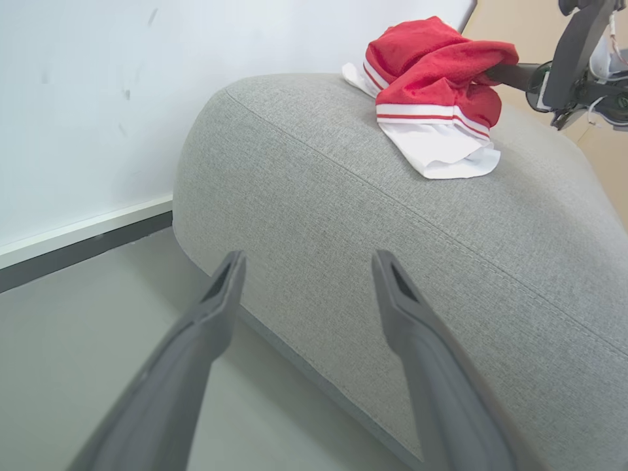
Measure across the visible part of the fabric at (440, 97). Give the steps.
True size ≈ 14.3 cm
Edges: (391, 139), (506, 43)
Size in pixels = √((506 − 391)² + (139 − 43)²) = 150 px
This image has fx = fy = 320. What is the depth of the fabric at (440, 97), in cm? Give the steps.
Distance from the camera = focal length × true size ÷ size in pixels = 320 × 14.3 ÷ 150 = 30.5 cm
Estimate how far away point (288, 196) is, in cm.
30.2
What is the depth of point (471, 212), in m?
0.272
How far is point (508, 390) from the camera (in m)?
0.248
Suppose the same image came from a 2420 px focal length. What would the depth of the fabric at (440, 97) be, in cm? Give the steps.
Distance from the camera = focal length × true size ÷ size in pixels = 2420 × 14.3 ÷ 150 = 230.7 cm
